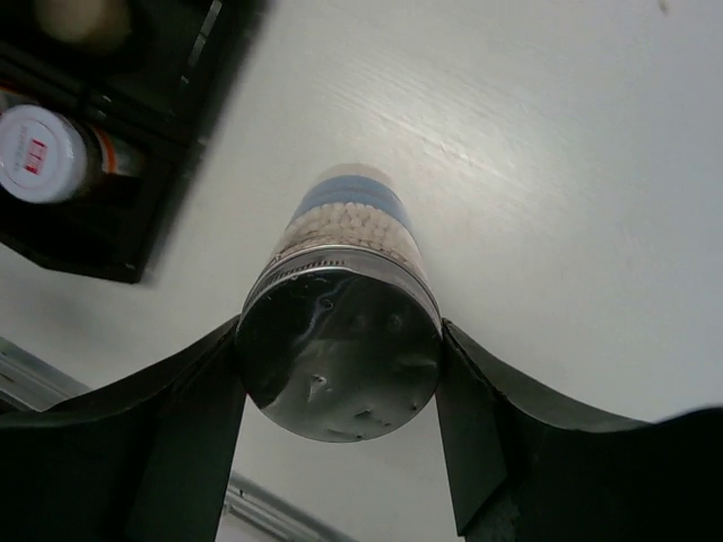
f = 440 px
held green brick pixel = Not found.
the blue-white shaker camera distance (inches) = 4
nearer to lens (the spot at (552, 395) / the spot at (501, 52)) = spot at (552, 395)
